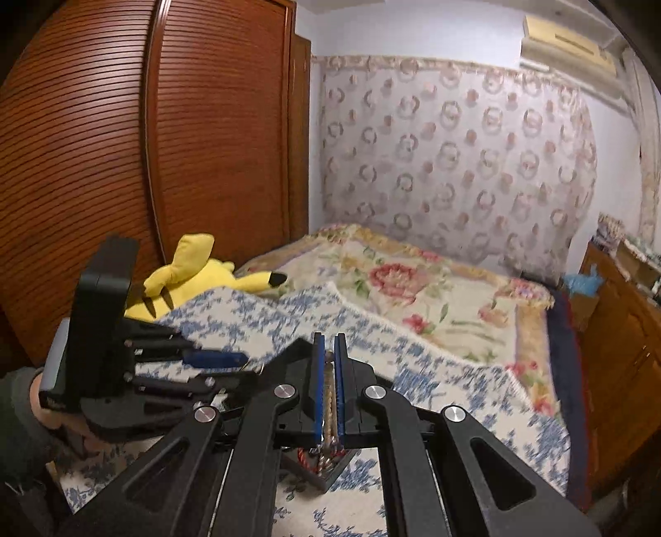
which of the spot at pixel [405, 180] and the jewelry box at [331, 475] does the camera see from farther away the spot at pixel [405, 180]
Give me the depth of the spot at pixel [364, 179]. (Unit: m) roughly 2.002 meters
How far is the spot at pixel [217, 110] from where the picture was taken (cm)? roughly 76.6 centimeters
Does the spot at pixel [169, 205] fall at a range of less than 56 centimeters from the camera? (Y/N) N
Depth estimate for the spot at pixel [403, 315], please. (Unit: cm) roughly 85.9 centimeters
